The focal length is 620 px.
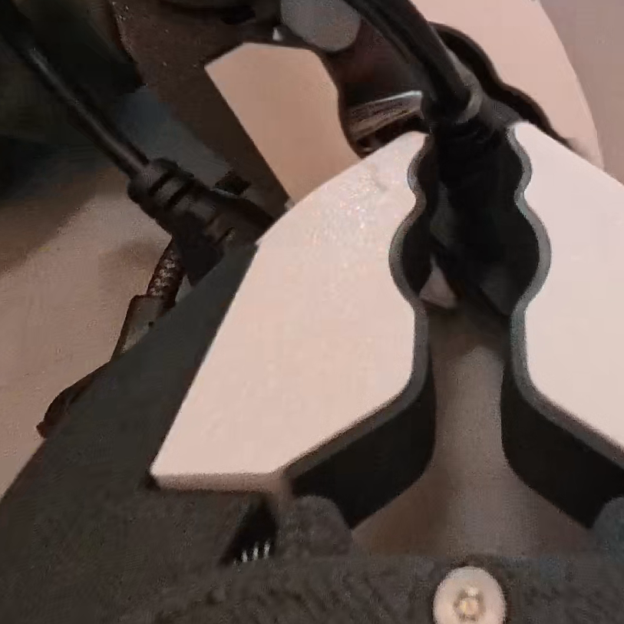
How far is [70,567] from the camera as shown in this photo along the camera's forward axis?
7.0 cm

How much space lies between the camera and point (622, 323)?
0.076m

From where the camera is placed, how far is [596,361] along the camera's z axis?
7.3 centimetres

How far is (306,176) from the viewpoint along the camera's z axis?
16.4 cm

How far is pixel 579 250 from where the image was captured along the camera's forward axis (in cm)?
8.7

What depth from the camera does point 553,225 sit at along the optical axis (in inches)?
3.60

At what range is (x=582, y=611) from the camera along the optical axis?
0.052 m
